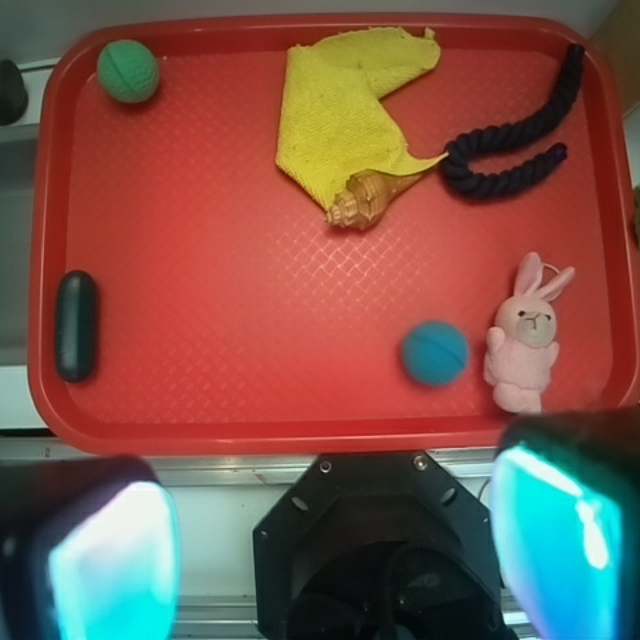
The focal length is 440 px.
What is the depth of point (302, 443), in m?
0.28
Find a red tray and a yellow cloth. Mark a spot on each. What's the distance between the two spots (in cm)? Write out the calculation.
Red tray: at (240, 306), depth ≈ 30.6 cm
Yellow cloth: at (340, 112), depth ≈ 30.7 cm
Offset across the image ≈ 15.4 cm
Depth offset = 30.7 - 30.6 = 0.1 cm
Total distance = √(offset across the image² + depth offset²) = √(15.4² + 0.1²) = 15.4 cm
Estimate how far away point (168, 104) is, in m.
0.32
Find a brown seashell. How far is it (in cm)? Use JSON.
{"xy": [368, 200], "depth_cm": 29.7}
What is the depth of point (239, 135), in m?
0.32
